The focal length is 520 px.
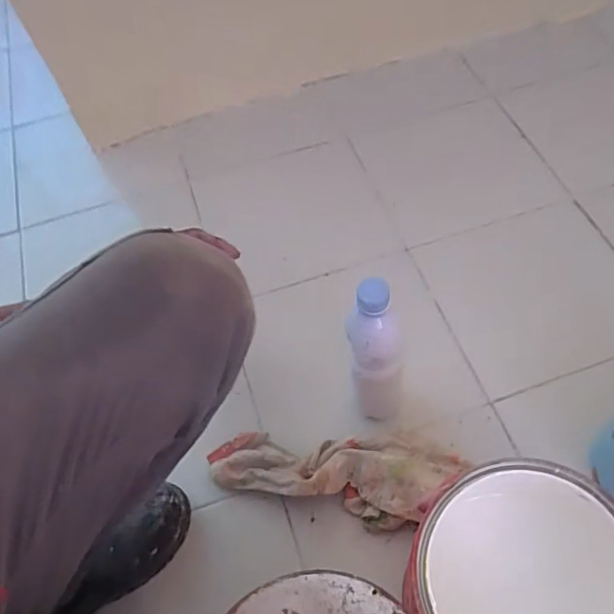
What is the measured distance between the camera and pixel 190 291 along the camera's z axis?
14.63 inches

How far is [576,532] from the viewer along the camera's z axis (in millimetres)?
423

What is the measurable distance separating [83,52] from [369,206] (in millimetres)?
498

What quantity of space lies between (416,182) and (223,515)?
0.74m

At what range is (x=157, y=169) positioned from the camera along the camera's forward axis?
41.45 inches

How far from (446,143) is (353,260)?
0.36 meters

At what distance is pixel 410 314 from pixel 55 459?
53.3cm

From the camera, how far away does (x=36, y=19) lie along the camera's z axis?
0.91 meters

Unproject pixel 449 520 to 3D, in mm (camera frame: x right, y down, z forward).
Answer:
(141, 211, 471)

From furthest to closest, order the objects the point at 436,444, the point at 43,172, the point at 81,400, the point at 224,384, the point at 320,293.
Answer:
the point at 43,172, the point at 320,293, the point at 436,444, the point at 224,384, the point at 81,400

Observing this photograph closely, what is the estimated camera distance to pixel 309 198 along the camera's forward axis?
2.962 feet

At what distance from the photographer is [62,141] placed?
1.14m

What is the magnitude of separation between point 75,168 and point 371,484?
2.920 feet

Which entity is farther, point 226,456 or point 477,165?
point 477,165

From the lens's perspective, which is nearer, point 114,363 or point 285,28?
point 114,363

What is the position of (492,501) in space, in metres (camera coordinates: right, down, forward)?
(0.178, 0.187, 0.456)

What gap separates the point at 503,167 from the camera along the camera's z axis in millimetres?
1010

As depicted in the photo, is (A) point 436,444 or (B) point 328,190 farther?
(B) point 328,190

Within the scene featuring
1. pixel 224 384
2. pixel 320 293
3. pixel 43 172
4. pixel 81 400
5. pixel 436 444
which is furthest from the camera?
pixel 43 172

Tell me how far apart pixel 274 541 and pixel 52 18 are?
814 millimetres

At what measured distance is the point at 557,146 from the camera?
1.11 m

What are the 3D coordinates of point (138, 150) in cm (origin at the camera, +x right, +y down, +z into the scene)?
(-30.4, -27.8, 108.8)

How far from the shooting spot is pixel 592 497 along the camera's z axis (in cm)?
36.3
